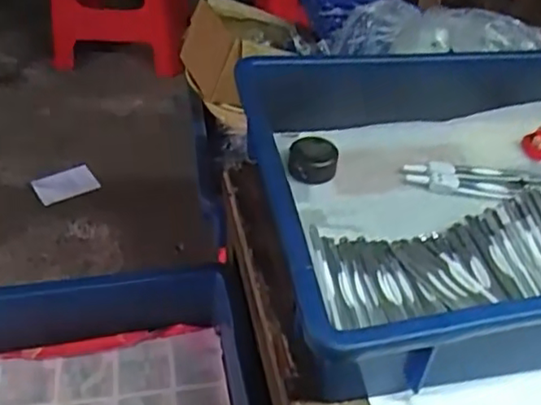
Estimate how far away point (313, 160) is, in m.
0.492
